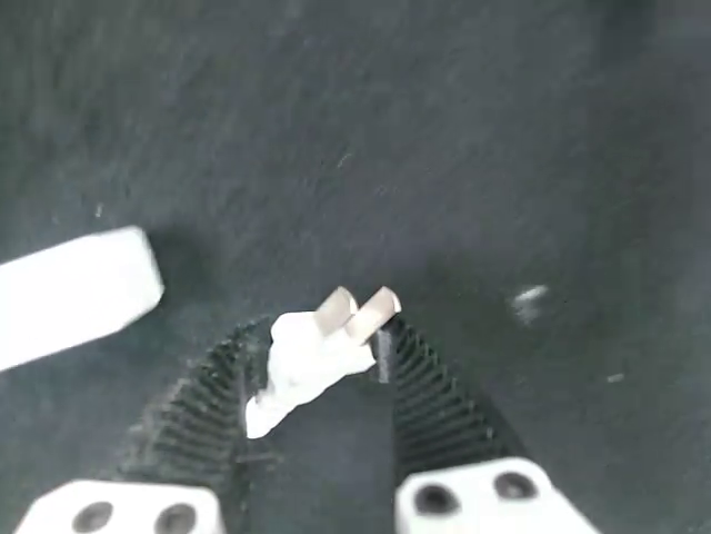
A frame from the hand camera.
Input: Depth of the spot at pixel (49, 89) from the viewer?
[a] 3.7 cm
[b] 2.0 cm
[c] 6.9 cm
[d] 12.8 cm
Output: d
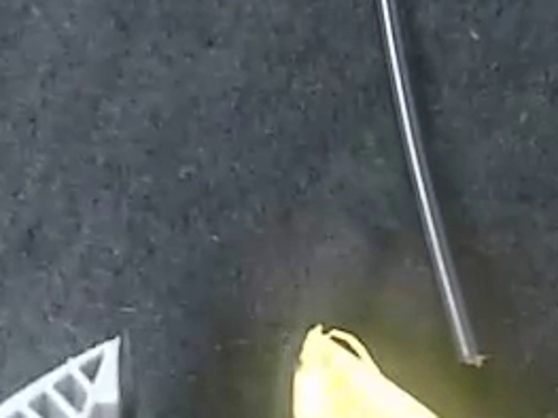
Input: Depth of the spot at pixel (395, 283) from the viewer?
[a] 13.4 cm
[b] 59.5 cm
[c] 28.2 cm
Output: a
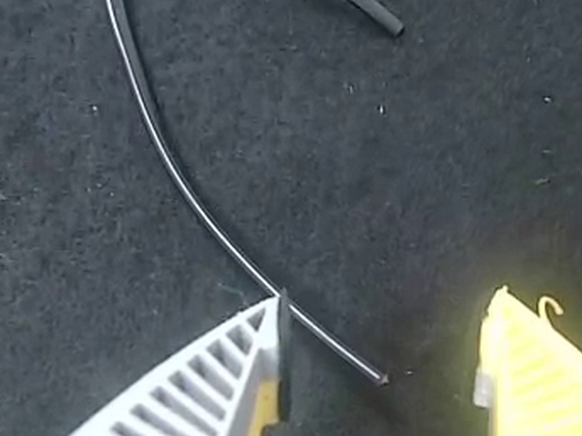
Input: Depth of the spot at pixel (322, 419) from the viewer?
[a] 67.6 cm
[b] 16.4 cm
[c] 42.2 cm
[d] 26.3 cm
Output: b
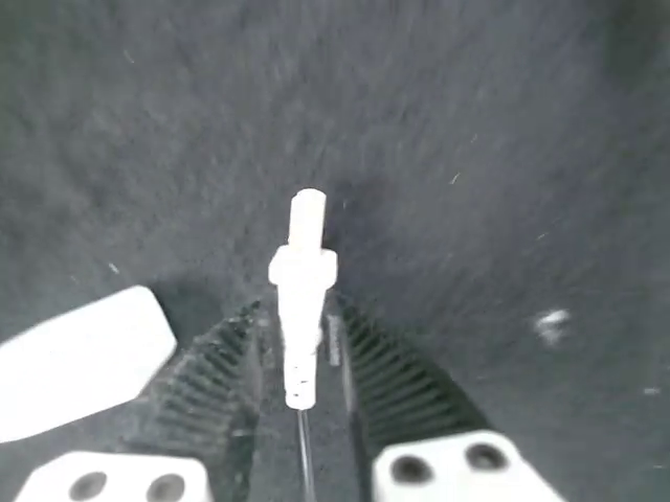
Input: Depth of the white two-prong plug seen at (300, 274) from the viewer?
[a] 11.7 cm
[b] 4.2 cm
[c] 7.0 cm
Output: a
